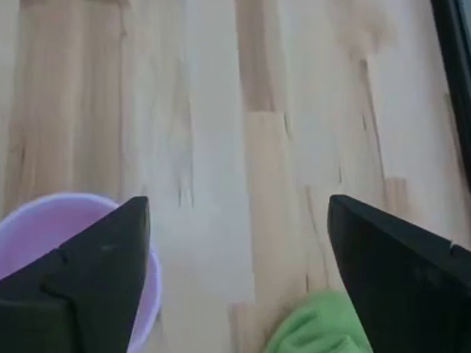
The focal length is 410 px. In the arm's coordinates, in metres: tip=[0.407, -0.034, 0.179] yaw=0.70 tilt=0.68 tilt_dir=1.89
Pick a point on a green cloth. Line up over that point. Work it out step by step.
Green cloth: at (318, 332)
Going straight down, the gripper lands at: (137, 235)
Error right in the image ~ 0.122 m
Error up in the image ~ -0.065 m
Image right, in the arm's axes = (cos(yaw), sin(yaw)) = (cos(0.70), sin(0.70)) = (0.765, 0.644)
Image up, in the arm's axes = (-sin(yaw), cos(yaw)) = (-0.644, 0.765)
Move = error right * image right + error up * image up = 0.122 * (0.765, 0.644) + (-0.065) * (-0.644, 0.765) = (0.135, 0.029) m
New position = tip + move = (0.407, -0.034) + (0.135, 0.029) = (0.542, -0.005) m
Distance to move = sqrt(0.135**2 + 0.029**2) = 0.138 m
Lined up to begin with (within 0.02 m)? 0.138 >= 0.02, so no
